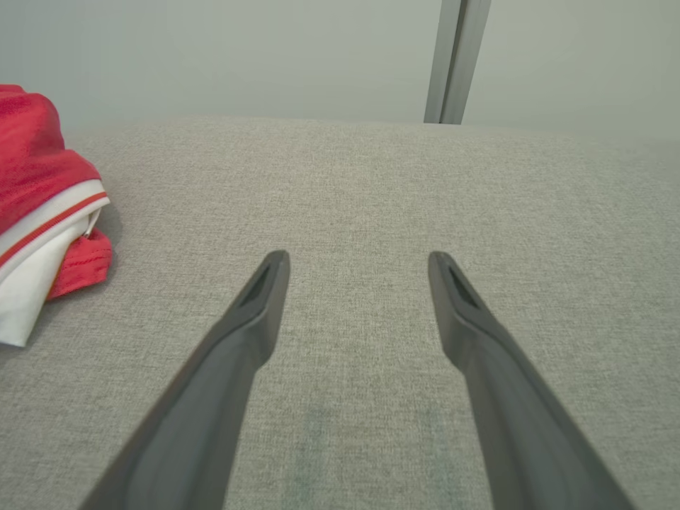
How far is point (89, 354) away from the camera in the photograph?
16.9 centimetres

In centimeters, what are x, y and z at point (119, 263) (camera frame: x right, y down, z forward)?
(-13.4, 0.5, 21.1)

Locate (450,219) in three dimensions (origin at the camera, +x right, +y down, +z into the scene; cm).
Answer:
(7.7, -2.5, 23.7)

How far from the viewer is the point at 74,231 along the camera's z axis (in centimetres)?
18.9

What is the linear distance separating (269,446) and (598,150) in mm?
391

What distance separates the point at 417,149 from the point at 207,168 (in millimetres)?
189

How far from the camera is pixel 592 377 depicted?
0.521 ft

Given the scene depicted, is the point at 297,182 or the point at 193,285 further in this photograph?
the point at 297,182

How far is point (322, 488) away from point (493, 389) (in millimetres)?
99

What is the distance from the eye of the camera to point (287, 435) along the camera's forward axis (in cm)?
14.6

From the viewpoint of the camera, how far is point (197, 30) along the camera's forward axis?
1.886 ft

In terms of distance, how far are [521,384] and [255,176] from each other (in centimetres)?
25.5

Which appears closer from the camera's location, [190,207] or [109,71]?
[190,207]

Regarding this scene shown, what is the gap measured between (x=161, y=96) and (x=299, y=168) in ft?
1.739

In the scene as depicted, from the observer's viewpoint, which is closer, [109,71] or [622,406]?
[622,406]

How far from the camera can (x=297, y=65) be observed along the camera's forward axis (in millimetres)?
610

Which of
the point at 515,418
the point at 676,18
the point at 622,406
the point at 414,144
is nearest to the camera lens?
the point at 515,418

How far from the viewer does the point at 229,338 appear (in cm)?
7.4

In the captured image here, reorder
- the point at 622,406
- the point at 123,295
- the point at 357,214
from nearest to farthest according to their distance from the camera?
the point at 622,406 < the point at 123,295 < the point at 357,214

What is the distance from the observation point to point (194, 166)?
29.4 cm

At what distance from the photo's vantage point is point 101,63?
2.009ft

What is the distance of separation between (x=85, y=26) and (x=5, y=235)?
62.9cm

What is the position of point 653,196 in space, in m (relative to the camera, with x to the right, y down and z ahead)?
(0.254, -0.047, 0.263)
